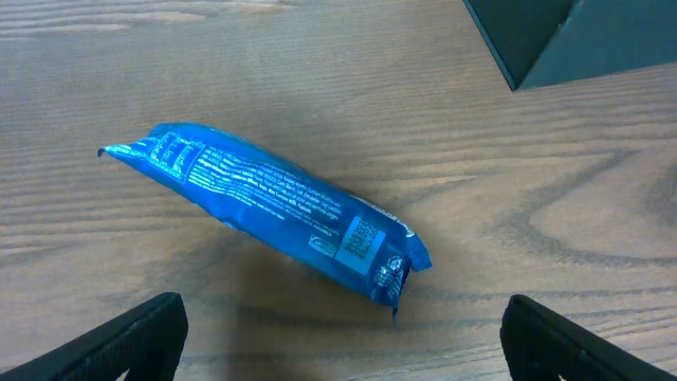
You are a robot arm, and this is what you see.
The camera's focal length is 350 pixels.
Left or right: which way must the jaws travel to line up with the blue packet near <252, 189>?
Left.
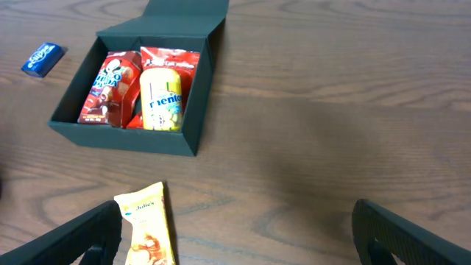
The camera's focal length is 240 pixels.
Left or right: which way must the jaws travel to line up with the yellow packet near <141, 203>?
Left.
